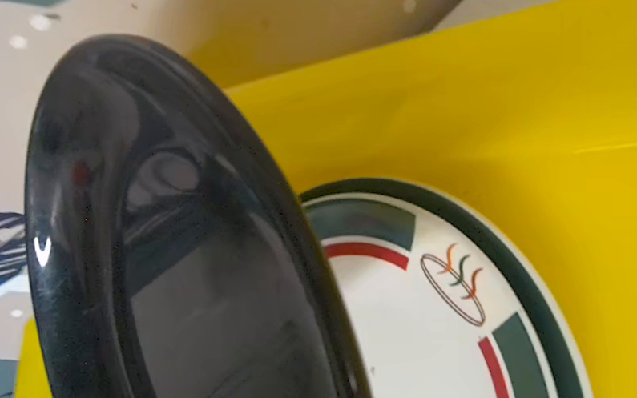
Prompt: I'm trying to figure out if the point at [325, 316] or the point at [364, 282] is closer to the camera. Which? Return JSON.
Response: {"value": "point at [325, 316]"}

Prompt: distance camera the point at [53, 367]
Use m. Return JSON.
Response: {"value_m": 0.162}

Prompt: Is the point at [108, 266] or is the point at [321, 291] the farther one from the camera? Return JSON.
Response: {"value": "point at [108, 266]"}

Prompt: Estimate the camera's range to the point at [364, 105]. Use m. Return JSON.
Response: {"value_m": 0.173}

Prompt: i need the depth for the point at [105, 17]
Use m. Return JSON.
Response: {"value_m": 0.226}

